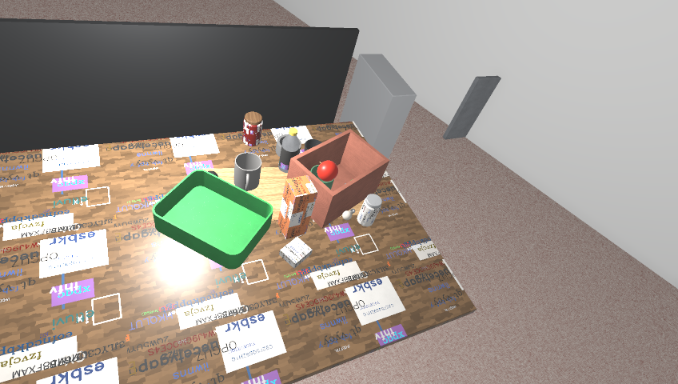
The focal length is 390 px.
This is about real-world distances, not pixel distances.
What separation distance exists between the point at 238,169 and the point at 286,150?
18.8 centimetres

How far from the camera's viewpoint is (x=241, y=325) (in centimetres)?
106.0

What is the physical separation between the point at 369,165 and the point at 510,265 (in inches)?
67.40

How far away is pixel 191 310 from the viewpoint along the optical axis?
105.5 cm

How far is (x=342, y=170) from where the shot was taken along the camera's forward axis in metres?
1.56

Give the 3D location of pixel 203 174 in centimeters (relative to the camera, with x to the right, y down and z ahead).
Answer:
(-45.0, -5.7, 129.7)

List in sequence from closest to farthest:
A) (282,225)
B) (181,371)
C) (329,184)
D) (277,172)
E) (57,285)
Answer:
1. (181,371)
2. (57,285)
3. (282,225)
4. (329,184)
5. (277,172)

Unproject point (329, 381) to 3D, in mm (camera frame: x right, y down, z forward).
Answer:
(-48, 916, 1892)

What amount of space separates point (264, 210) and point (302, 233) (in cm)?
14.8

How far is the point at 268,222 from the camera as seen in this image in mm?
1246

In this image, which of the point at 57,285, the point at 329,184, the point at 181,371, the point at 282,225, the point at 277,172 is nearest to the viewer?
the point at 181,371

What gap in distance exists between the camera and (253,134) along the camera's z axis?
1.48 m

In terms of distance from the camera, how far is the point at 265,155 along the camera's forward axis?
4.970ft

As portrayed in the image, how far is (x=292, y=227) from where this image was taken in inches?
48.79

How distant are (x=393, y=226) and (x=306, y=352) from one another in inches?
22.09

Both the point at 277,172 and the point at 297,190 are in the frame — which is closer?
the point at 297,190

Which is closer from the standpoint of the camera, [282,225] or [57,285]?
[57,285]

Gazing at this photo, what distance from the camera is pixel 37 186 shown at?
3.922 feet

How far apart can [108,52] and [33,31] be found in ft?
0.66

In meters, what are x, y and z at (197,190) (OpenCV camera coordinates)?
(-0.477, -0.004, 1.322)

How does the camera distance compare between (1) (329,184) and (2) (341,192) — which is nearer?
(2) (341,192)

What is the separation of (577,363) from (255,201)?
7.134 ft

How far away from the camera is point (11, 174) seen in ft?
3.94
